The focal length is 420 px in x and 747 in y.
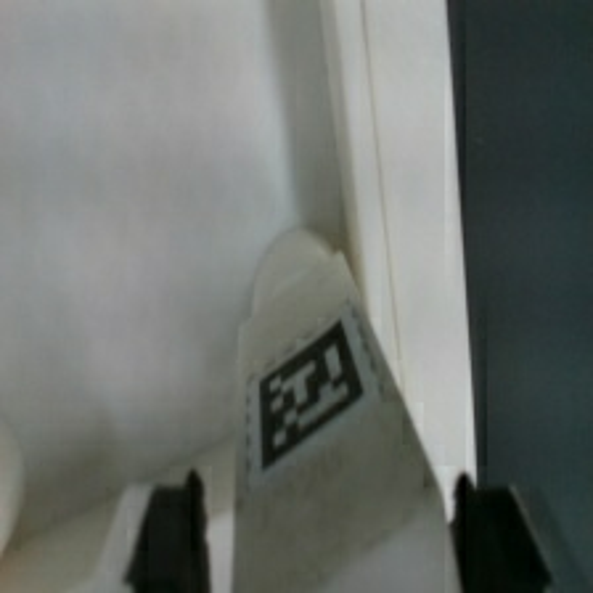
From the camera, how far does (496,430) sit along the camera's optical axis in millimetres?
166

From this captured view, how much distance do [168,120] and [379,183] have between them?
0.209 feet

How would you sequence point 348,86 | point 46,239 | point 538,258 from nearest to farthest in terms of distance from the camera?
1. point 348,86
2. point 46,239
3. point 538,258

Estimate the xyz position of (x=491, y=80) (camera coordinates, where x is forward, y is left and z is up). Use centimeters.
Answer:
(14.0, -6.3, 4.0)

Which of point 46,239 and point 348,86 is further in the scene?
point 46,239

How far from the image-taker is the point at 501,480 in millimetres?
171

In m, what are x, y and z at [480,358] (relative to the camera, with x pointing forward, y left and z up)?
(0.159, -0.068, -0.014)

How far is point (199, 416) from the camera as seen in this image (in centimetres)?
14.2

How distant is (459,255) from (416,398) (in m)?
0.027

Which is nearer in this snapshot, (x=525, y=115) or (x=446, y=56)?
(x=446, y=56)

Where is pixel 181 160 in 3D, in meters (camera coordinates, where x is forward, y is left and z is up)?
(0.128, 0.036, 0.023)

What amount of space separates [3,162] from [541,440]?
7.78 inches

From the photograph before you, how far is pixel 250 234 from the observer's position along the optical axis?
0.134 metres

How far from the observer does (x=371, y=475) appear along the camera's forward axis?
63mm

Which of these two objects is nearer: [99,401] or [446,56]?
[446,56]

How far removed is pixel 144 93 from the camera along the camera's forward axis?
124 millimetres

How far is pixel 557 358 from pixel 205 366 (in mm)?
134

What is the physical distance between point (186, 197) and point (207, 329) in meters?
0.025

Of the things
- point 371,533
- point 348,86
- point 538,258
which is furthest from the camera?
point 538,258

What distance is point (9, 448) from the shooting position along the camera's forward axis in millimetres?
132

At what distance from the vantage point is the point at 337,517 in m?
0.061

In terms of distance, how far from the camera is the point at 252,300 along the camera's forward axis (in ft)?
0.441

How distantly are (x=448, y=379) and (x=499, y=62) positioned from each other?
63 mm
